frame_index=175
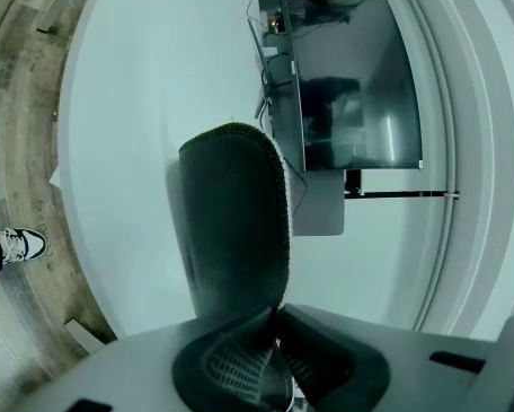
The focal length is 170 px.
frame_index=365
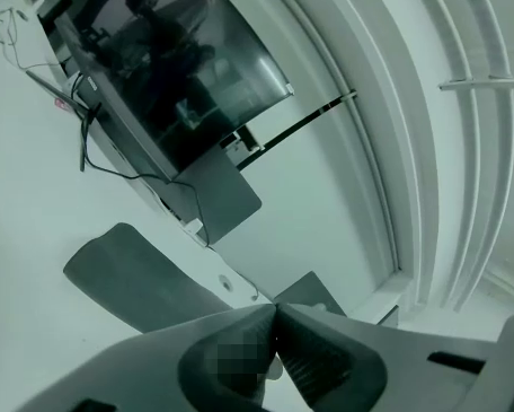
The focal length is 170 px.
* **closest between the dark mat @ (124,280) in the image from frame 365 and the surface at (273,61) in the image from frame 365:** The dark mat @ (124,280) in the image from frame 365
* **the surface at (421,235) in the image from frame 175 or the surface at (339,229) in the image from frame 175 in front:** The surface at (339,229) in the image from frame 175
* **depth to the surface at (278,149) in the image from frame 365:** 86 cm
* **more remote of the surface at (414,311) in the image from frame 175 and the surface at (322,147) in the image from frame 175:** The surface at (414,311) in the image from frame 175
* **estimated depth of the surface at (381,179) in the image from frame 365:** 106 cm
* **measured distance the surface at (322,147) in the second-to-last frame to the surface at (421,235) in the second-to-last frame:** 93 cm
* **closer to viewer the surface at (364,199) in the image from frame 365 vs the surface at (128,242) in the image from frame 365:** The surface at (128,242) in the image from frame 365
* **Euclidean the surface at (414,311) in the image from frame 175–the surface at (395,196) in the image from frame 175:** 94 cm
